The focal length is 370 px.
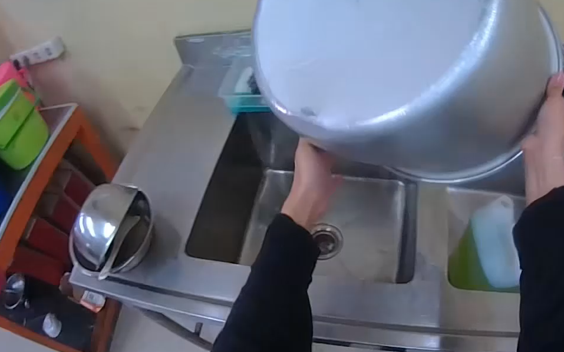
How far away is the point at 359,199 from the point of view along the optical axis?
1.032 m

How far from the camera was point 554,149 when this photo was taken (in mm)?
314

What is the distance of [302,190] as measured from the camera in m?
0.416

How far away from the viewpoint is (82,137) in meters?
1.203

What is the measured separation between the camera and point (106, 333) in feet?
4.523

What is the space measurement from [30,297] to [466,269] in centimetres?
193.7

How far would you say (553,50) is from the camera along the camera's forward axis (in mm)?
348

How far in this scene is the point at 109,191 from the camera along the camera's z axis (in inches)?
26.56

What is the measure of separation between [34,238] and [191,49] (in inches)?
42.98

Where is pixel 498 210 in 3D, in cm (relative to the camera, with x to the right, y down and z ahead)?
(42.3, 5.9, 62.3)

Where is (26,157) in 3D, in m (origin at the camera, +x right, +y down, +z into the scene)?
(-0.848, -0.090, 0.982)

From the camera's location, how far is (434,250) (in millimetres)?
611

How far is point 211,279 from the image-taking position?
70.7 cm

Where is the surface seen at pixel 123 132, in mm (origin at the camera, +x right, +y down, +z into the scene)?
(-717, -211, 1528)
